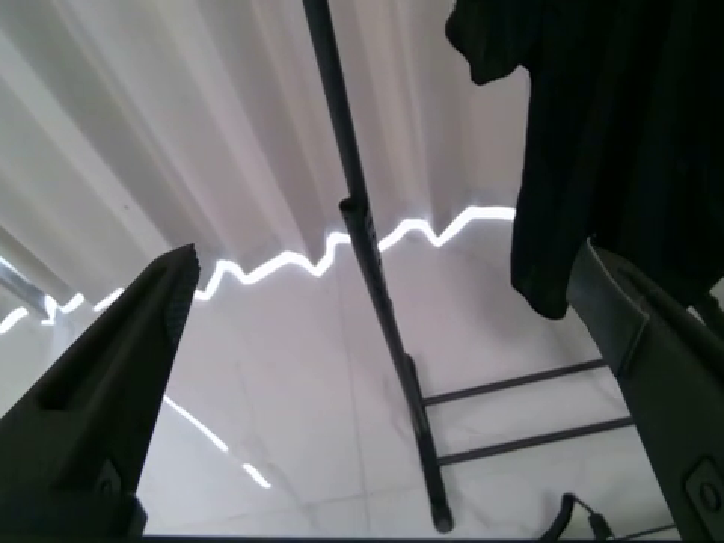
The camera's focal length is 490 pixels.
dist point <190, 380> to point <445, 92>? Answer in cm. The vector from point <190, 380> to point <445, 92> has a length of 98.3 centimeters.
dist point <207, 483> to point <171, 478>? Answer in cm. The vector from point <207, 483> to point <171, 478> has a length of 9.6 centimeters.
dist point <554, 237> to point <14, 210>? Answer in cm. The vector from point <554, 237> to point <14, 210> has a length of 121.9 centimeters.
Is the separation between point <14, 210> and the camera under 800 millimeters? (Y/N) N.
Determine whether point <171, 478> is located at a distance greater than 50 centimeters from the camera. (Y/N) Y.
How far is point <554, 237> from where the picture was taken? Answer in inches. In camera coordinates, point <554, 237> has a depth of 29.9 inches.
